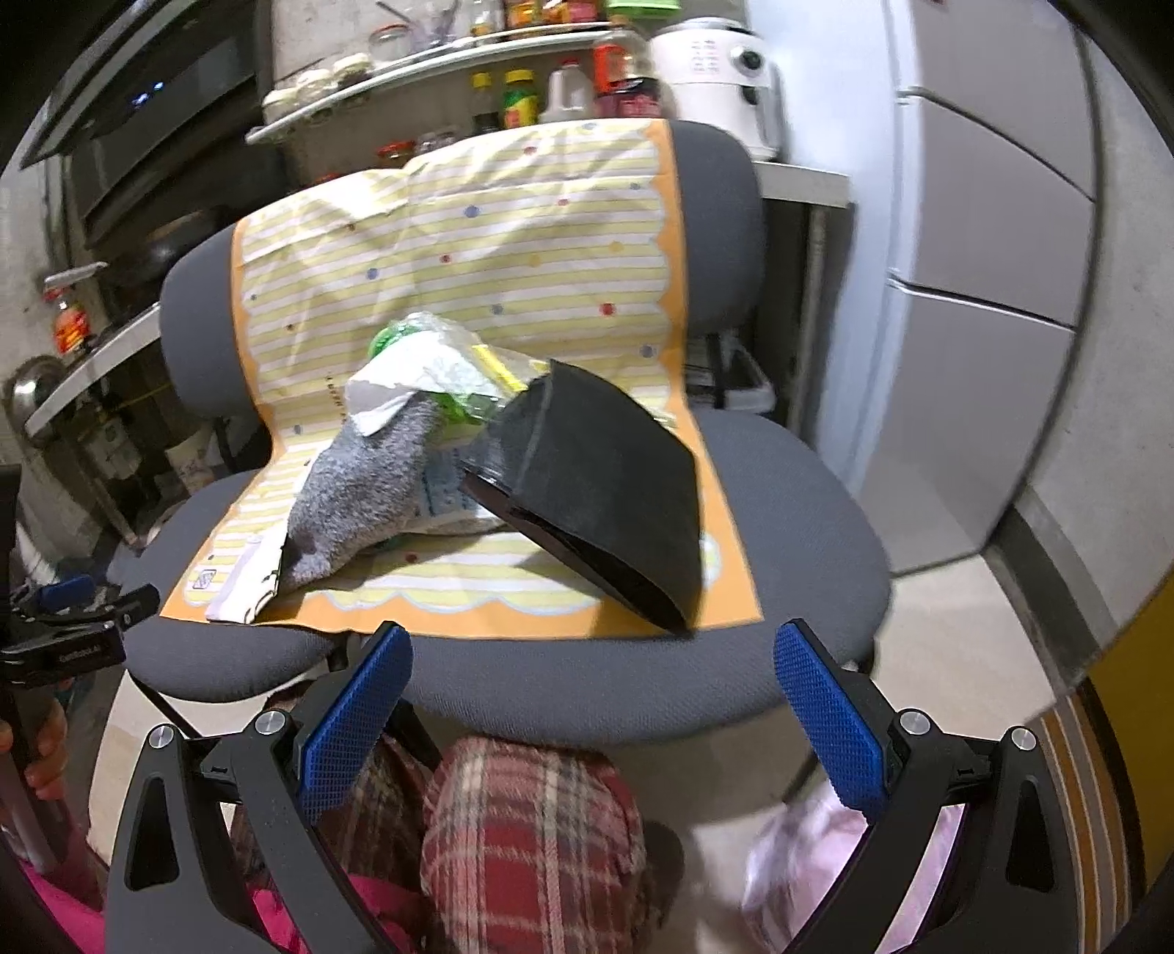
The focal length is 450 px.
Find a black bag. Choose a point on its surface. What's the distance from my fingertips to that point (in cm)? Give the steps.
Where the fingertips would meet: at (595, 625), depth: about 12.9 cm
Black bag: at (572, 461), depth: about 25.4 cm
Forward = object depth - fingertip depth = 25.4 - 12.9 = 12.5 cm
Right of the fingertips: about -1.2 cm
Down from the fingertips: about -5.8 cm
Total distance = sqrt(forward^2 + right^2 + down^2) = sqrt(12.5^2 + (-1.2)^2 + (-5.8)^2) = 13.8 cm
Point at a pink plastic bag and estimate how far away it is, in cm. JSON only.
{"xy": [797, 859], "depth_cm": 28.7}
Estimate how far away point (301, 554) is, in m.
0.315
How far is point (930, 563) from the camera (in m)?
0.801
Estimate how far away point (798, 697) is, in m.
0.093
